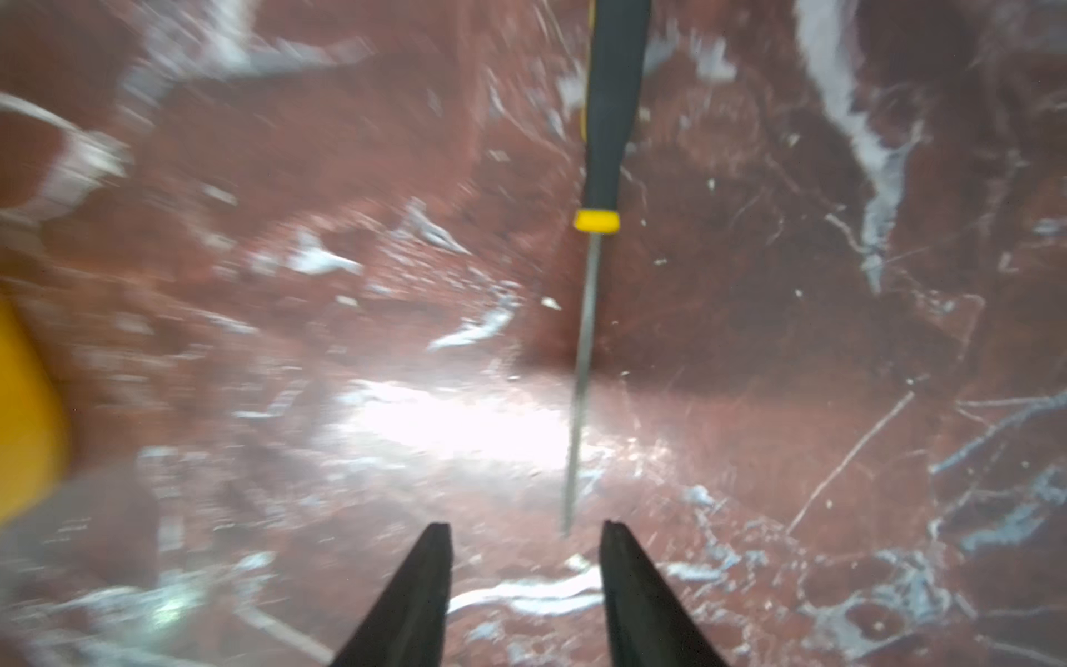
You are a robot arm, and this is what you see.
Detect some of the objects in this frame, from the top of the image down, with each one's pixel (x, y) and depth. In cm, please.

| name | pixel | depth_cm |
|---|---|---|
| black yellow screwdriver | [619, 28] | 9.3 |
| yellow object | [600, 221] | 10.6 |

